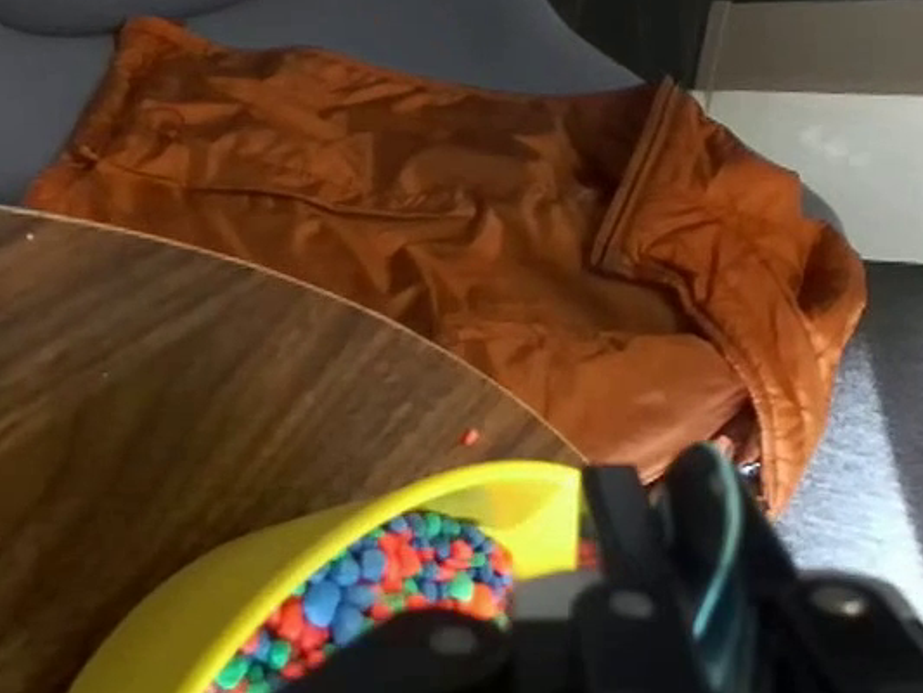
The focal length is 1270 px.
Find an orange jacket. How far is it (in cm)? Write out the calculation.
Position in the image: (447, 210)
Edges: (118, 39), (836, 365)
Apparent span = √((836 − 118)² + (365 − 39)²) = 789 px
Actual span ≈ 57.1 cm
Depth = focal length × actual span / apparent span = 1270 × 57.1 / 789 = 91.9 cm
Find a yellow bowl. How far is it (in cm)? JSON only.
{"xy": [103, 688], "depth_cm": 22.7}
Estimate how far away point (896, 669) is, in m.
0.114
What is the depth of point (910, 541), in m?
1.564
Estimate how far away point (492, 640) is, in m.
0.120
